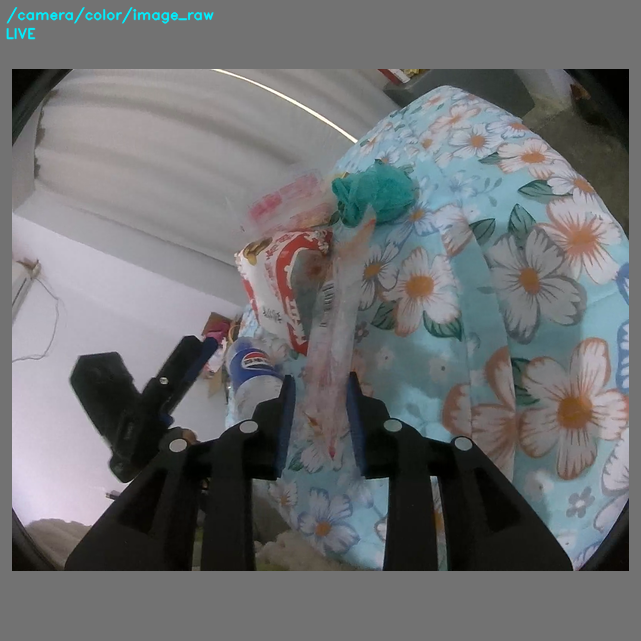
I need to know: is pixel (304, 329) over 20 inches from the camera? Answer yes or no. no
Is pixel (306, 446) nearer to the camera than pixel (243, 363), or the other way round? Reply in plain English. Pixel (306, 446) is in front.
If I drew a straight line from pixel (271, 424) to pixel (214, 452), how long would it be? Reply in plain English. Somewhere around 1.0 inches.
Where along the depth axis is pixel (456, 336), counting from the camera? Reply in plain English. It's roughly 4.9 inches from the lens.
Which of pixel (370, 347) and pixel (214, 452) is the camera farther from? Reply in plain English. Pixel (370, 347), I'd say.
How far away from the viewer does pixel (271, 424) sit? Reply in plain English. Its depth is about 3.3 inches.
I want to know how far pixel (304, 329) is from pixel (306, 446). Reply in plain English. Around 4.6 inches, point to point.
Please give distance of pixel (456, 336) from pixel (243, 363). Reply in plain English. Close to 8.8 inches.
